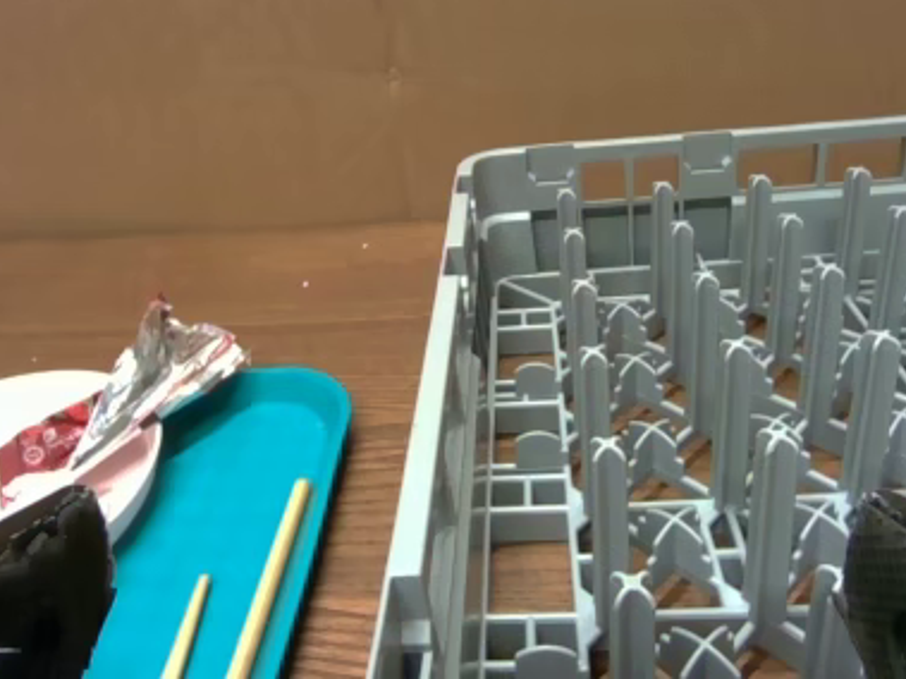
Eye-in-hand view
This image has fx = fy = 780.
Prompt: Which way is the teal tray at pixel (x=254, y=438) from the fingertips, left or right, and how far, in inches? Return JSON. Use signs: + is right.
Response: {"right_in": -5}

